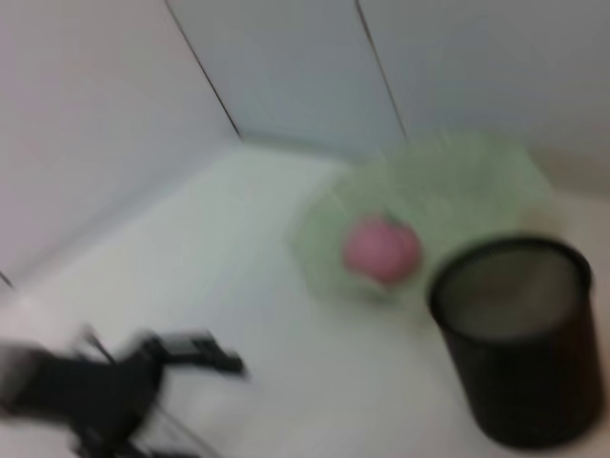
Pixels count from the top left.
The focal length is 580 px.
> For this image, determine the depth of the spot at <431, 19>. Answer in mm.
490 millimetres.
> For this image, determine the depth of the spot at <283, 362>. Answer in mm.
477 millimetres.
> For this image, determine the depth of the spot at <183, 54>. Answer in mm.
871 millimetres.
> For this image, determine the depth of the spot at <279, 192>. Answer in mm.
737 millimetres.
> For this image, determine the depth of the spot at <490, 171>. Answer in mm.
513 millimetres.
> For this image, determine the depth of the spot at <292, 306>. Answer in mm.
533 millimetres.
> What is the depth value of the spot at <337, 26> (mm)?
589 millimetres.
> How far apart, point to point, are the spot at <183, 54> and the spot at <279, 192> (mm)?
294 millimetres.
